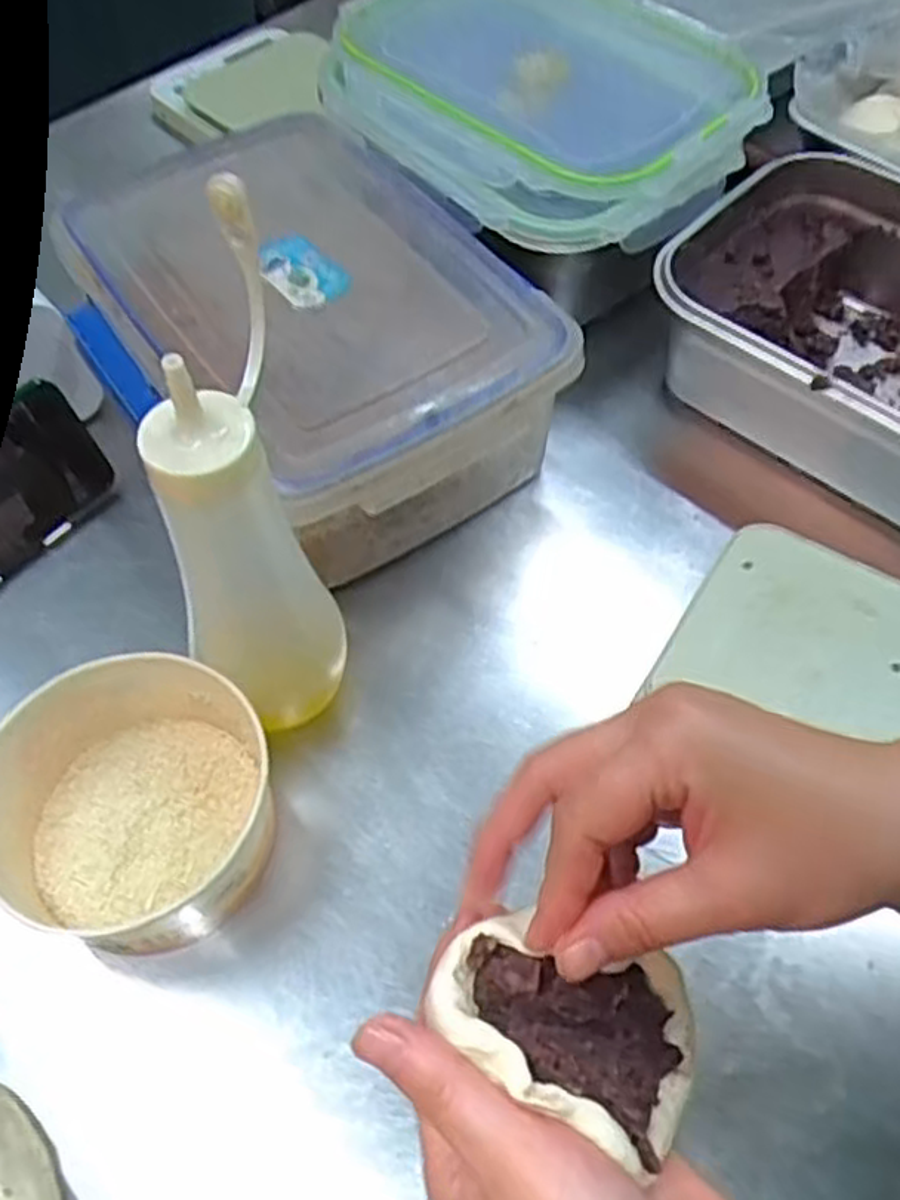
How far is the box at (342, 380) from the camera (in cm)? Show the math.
Opposite edges: (183, 151), (492, 506)
Real span ≈ 29.7 cm
Span in pixels = √((492 − 183)² + (506 − 151)²) = 471 px
Focal length ≈ 960 px
Depth = focal length × real span / span in pixels = 960 × 29.7 / 471 = 60.5 cm
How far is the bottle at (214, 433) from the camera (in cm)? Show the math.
Opposite edges: (207, 191), (323, 713)
Real span ≈ 24.3 cm
Span in pixels = √((323 − 207)² + (713 − 191)²) = 535 px
Depth = focal length × real span / span in pixels = 960 × 24.3 / 535 = 43.6 cm
